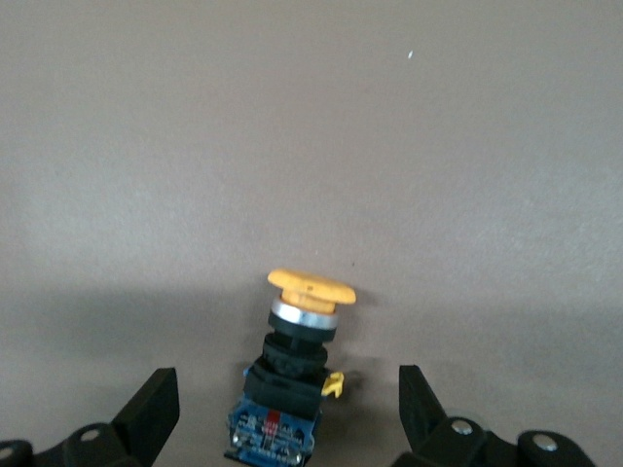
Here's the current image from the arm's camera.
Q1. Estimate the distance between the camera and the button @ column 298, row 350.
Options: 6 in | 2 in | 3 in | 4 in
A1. 6 in

